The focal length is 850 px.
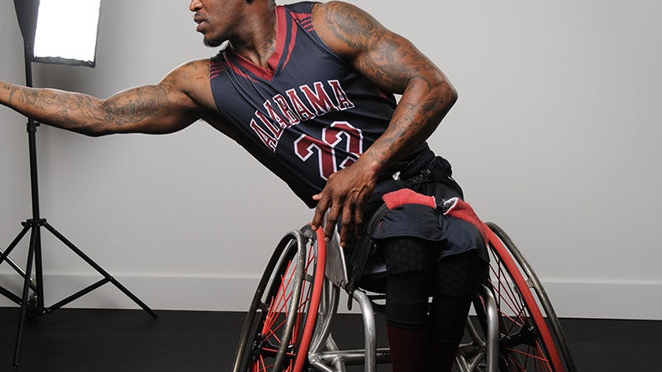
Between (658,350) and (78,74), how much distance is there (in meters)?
2.46

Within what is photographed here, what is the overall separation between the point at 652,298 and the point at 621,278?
0.14 meters

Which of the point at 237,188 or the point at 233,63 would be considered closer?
the point at 233,63

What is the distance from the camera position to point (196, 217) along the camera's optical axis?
353cm

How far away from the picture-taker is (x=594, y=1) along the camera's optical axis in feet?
11.0

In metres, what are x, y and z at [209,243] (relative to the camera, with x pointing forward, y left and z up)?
(3.55, 0.51, -0.24)

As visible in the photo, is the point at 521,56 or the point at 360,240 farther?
the point at 521,56

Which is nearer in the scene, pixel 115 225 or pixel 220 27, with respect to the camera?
pixel 220 27

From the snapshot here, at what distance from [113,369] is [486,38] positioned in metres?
1.88

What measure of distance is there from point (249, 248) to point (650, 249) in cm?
162

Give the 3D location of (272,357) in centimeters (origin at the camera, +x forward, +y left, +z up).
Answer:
(226, 16, -46)

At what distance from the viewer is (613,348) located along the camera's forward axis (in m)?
3.09

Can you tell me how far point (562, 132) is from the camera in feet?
11.2

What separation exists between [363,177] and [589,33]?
73.9 inches

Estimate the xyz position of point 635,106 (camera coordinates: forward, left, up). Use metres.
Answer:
(3.38, -1.19, 0.31)

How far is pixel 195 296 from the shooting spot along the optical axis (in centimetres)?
355

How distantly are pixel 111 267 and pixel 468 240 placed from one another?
2.13m

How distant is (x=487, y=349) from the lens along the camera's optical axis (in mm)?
1814

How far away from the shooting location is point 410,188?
82.0 inches

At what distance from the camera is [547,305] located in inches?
73.9

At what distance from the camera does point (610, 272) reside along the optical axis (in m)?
3.47
